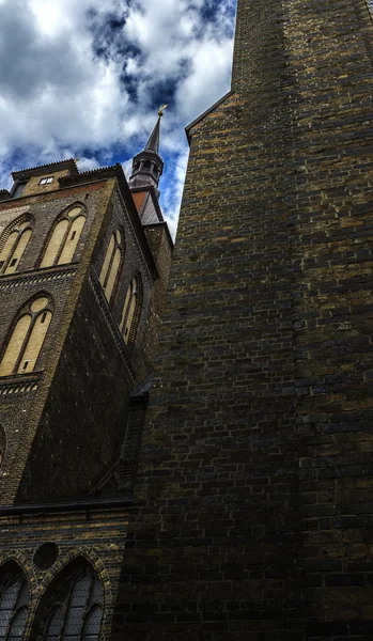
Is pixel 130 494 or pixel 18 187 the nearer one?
pixel 130 494

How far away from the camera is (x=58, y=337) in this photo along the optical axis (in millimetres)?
14719

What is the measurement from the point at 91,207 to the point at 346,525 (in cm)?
1563

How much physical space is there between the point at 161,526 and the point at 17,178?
18403 mm

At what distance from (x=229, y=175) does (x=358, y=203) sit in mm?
3027

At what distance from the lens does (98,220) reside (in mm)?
18156

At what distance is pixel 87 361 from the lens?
1538 cm

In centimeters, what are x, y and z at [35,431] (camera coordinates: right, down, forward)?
(-301, 221, 1251)

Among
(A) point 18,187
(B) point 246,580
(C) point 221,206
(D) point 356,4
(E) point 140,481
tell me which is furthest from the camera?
(A) point 18,187

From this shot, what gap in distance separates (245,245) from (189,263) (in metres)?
0.78

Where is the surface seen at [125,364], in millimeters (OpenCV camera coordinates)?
(-1761, 1282, 18094)

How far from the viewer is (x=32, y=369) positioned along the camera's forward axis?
14352 mm

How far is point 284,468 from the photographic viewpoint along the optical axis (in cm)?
598

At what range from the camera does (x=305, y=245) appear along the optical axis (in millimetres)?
6719

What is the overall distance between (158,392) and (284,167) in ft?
13.3

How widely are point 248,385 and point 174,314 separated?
5.16 ft

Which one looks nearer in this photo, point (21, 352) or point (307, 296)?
point (307, 296)

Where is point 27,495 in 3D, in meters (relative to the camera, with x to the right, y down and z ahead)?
(-2.95, 3.24, 11.59)

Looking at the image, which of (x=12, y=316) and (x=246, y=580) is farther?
(x=12, y=316)

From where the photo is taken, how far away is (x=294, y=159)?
7930 millimetres

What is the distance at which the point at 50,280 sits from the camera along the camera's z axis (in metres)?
16.7

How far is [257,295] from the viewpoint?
766 cm

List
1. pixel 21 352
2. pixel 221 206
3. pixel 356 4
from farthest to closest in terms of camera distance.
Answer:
pixel 21 352 → pixel 356 4 → pixel 221 206
